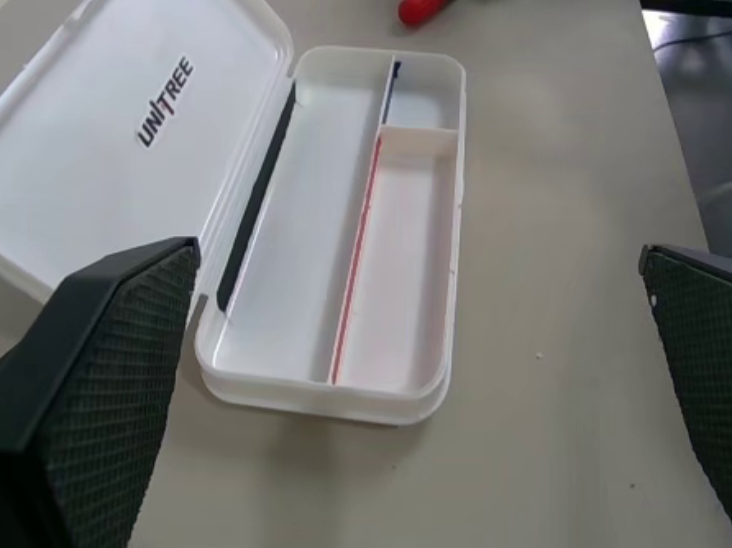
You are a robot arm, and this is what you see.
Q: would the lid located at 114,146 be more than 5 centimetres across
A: yes
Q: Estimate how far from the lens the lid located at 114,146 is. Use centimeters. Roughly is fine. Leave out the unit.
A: 22
